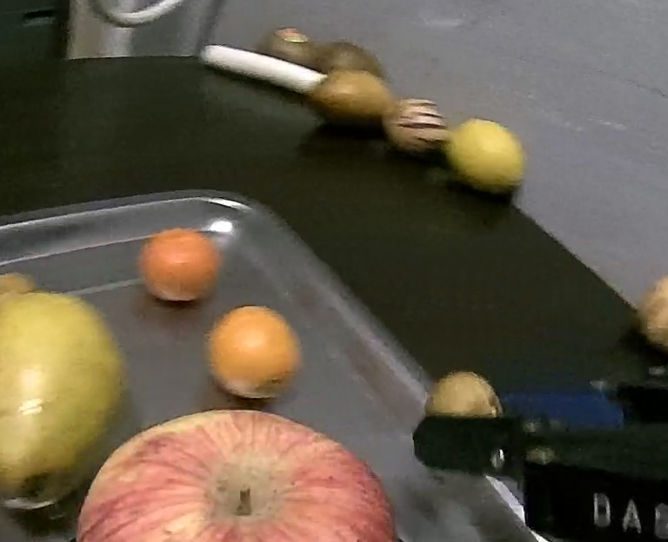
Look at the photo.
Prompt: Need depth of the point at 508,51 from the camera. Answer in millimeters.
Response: about 501 millimeters

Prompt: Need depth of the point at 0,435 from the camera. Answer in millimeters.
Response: about 155 millimeters

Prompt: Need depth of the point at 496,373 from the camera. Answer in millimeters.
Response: about 323 millimeters

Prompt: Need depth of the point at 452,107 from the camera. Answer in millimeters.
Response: about 556 millimeters

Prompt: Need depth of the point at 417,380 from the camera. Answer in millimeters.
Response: about 268 millimeters

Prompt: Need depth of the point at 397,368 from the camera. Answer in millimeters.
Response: about 273 millimeters

